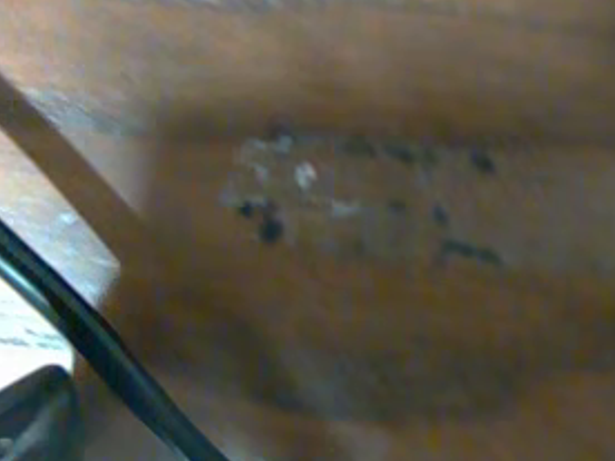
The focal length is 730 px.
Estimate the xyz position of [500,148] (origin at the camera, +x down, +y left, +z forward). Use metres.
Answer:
(-0.012, -0.027, 0.099)

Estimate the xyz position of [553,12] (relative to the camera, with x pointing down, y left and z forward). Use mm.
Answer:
(-31, -35, 96)

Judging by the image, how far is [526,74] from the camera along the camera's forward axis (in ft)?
0.321

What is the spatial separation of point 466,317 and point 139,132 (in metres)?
0.053

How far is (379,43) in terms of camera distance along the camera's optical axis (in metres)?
0.099

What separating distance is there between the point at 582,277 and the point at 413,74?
1.49 inches

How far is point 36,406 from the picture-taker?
102mm

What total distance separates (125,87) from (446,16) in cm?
4.5

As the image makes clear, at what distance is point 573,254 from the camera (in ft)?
0.330

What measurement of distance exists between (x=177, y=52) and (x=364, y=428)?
0.059 meters

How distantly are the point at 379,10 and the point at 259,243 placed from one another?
3.7cm

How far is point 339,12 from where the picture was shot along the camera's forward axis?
9.9 centimetres

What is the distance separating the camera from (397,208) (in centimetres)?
10.1

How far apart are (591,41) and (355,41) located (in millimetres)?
33

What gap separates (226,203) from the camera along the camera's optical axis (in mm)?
103

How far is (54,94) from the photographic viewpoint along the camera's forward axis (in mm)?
103

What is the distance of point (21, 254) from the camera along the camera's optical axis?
4.12 inches

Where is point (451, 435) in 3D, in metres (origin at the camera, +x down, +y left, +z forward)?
(0.030, -0.021, 0.105)
